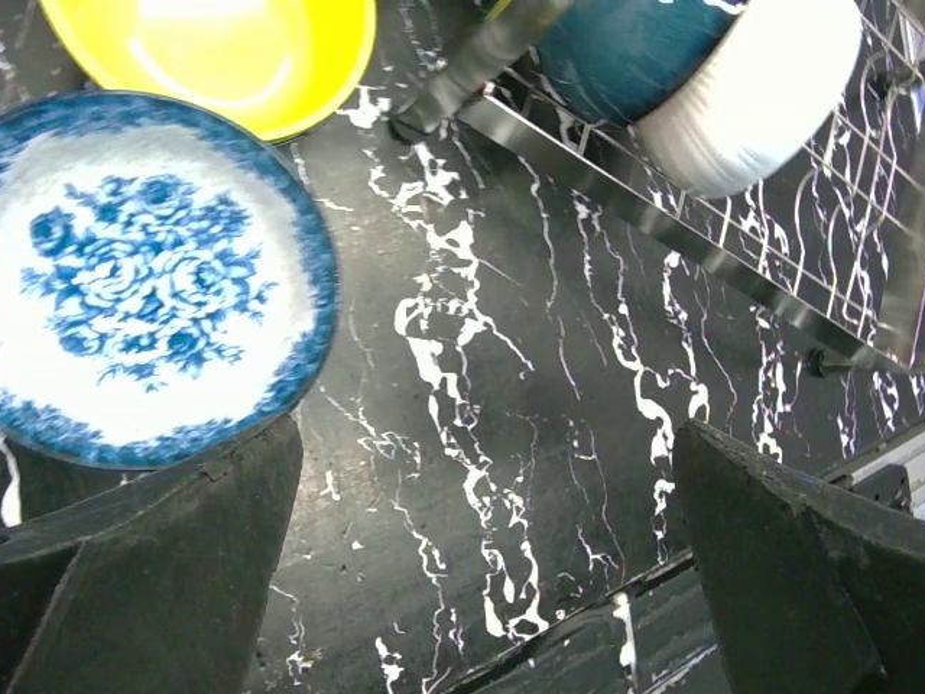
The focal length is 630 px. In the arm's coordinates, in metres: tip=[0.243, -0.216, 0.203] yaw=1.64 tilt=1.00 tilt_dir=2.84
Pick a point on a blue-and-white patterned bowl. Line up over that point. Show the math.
Blue-and-white patterned bowl: at (120, 253)
Going straight down, the gripper lands at: (303, 396)
Error right in the picture ≈ -0.078 m
Error up in the picture ≈ 0.056 m
Picture right, in the arm's axes = (cos(yaw), sin(yaw)) = (cos(1.64), sin(1.64)) = (-0.069, 0.998)
Picture up, in the arm's axes = (-sin(yaw), cos(yaw)) = (-0.998, -0.069)
Move = error right × picture right + error up × picture up = -0.078 × (-0.069, 0.998) + 0.056 × (-0.998, -0.069) = (-0.051, -0.082) m
New position = tip + move = (0.243, -0.216) + (-0.051, -0.082) = (0.192, -0.298) m
Length of the move = √((-0.051)² + (-0.082)²) = 0.097 m
Lined up to begin with (within 0.02 m)? 0.097 ≥ 0.02, so no
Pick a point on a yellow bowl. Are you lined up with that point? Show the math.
Yellow bowl: at (260, 58)
Going straight down, the gripper lands at: (303, 396)
Error right in the picture ≈ -0.028 m
Error up in the picture ≈ 0.149 m
Picture right, in the arm's axes = (cos(yaw), sin(yaw)) = (cos(1.64), sin(1.64)) = (-0.069, 0.998)
Picture up, in the arm's axes = (-sin(yaw), cos(yaw)) = (-0.998, -0.069)
Move = error right × picture right + error up × picture up = -0.028 × (-0.069, 0.998) + 0.149 × (-0.998, -0.069) = (-0.147, -0.038) m
New position = tip + move = (0.243, -0.216) + (-0.147, -0.038) = (0.096, -0.254) m
Length of the move = √((-0.147)² + (-0.038)²) = 0.152 m
Lined up (within 0.02 m)? 0.152 ≥ 0.02, so no
